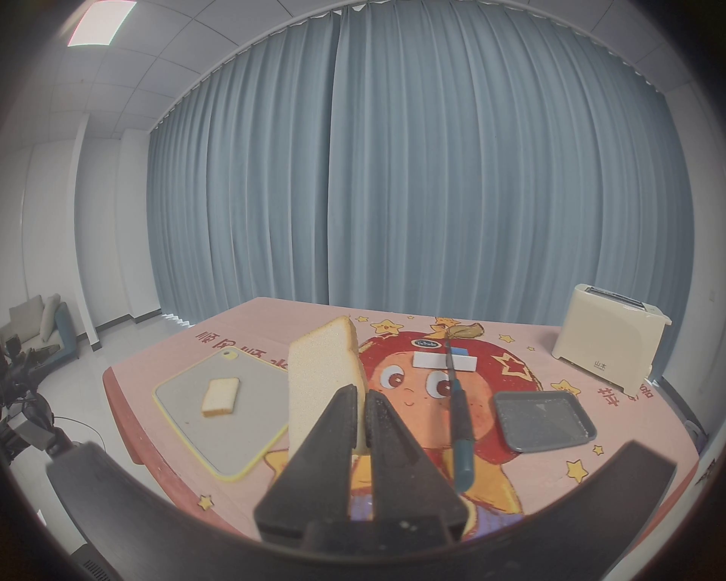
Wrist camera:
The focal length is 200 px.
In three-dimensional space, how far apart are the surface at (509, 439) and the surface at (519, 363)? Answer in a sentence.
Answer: The estimated distance from the surface at (519, 363) to the surface at (509, 439) is 21.1 cm.
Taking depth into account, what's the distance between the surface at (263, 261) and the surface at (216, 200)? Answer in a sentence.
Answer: The real-world distance between the surface at (263, 261) and the surface at (216, 200) is approximately 70.7 cm.
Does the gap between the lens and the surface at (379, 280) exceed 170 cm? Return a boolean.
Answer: false
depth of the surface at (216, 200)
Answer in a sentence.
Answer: The depth of the surface at (216, 200) is 130.3 cm.
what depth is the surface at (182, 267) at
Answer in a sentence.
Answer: The distance between the lens and the surface at (182, 267) is 168.5 cm.
